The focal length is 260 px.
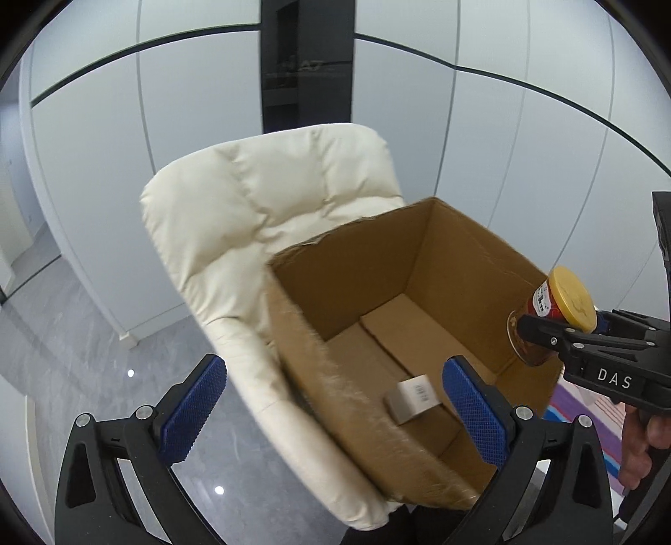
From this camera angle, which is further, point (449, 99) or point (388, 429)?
point (449, 99)

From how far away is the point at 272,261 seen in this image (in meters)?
0.24

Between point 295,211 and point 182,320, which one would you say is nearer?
point 295,211

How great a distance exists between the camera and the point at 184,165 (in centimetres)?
31.0

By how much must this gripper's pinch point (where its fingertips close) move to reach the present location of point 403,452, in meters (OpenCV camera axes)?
(0.044, 0.073, 0.003)

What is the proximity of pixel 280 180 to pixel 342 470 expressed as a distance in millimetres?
433

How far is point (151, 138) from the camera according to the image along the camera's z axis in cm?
51.6

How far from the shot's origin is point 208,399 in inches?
3.40

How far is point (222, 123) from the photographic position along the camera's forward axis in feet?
2.06

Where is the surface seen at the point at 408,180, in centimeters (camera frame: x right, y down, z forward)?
(41.8, -57.2, 131.4)

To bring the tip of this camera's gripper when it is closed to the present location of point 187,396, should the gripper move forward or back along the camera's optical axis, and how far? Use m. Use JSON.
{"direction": "back", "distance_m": 0.059}

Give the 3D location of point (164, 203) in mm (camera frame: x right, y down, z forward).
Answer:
(-233, -110, 287)

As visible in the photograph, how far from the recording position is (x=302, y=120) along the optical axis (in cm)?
78.1

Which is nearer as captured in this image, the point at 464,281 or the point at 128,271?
the point at 464,281

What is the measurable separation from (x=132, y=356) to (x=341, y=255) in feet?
3.45

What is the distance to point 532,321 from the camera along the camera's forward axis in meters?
0.14

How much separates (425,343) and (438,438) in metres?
0.17

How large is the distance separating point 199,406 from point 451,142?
164.8 cm

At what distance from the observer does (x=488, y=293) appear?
1.160 feet

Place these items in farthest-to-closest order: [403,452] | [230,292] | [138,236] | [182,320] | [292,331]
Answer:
[182,320] → [138,236] → [230,292] → [292,331] → [403,452]

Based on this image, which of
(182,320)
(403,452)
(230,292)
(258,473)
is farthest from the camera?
(182,320)

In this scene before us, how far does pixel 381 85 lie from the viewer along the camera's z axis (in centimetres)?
83.2

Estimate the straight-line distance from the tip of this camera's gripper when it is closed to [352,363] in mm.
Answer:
284

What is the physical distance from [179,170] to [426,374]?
49.7cm

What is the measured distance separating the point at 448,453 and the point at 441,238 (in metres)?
0.33

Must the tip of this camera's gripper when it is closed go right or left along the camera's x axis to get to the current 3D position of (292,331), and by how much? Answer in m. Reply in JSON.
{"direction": "left", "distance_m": 0.036}

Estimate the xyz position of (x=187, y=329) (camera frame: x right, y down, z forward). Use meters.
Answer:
(-0.609, 0.191, 0.941)
